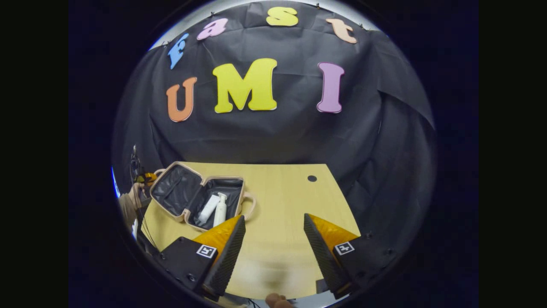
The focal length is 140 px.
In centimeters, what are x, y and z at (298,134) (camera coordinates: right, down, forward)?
(14.8, -20.8, 75.8)

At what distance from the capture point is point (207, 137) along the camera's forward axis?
78.6 cm

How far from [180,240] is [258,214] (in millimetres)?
523

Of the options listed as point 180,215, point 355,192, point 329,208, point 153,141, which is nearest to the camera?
point 180,215

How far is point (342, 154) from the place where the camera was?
85.1cm

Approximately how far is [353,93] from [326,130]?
32.7cm

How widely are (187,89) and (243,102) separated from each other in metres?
0.391

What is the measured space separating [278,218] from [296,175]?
338 millimetres

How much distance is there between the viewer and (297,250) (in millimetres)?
420

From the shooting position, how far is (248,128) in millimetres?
740

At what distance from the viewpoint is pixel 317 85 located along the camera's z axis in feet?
1.914

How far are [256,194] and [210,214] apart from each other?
0.821ft

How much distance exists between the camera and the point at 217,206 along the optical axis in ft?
1.678

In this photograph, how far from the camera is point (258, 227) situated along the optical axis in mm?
511

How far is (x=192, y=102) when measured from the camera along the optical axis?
0.661 m

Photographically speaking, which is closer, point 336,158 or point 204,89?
point 204,89

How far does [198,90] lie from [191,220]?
772 millimetres

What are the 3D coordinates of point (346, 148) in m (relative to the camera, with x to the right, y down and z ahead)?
(0.488, -0.136, 0.826)

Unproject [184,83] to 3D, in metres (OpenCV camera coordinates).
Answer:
(-0.534, -0.577, 0.579)

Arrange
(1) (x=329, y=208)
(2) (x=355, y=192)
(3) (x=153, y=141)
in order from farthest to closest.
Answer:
1. (2) (x=355, y=192)
2. (3) (x=153, y=141)
3. (1) (x=329, y=208)

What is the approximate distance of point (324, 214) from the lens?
0.561 meters

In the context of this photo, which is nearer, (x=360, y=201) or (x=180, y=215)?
(x=180, y=215)

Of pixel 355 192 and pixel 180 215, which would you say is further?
pixel 355 192
